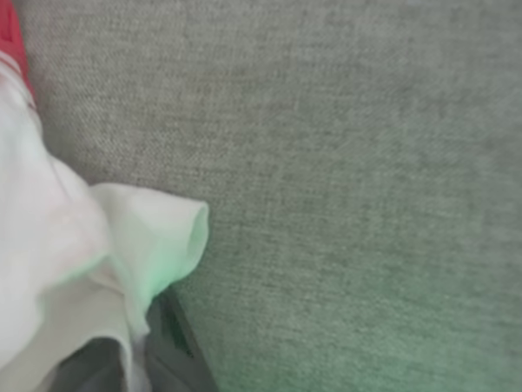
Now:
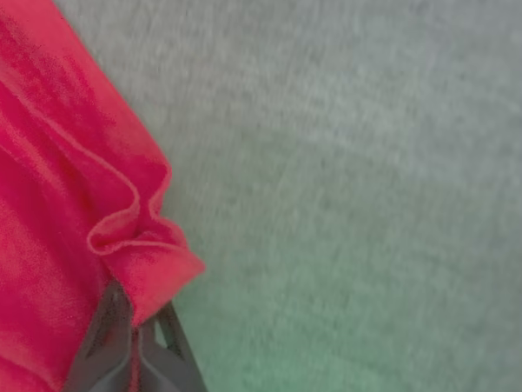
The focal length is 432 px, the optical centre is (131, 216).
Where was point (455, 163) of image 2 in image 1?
out of view
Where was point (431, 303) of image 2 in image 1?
out of view
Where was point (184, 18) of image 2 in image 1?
out of view
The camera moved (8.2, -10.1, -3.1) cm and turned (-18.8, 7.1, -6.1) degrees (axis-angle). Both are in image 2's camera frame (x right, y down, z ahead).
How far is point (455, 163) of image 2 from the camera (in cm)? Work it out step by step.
In image 1: out of view, so can't triangulate
Estimated depth ~ 10.6 cm
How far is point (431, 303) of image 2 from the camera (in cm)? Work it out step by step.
In image 1: out of view, so can't triangulate
Estimated depth ~ 10.7 cm
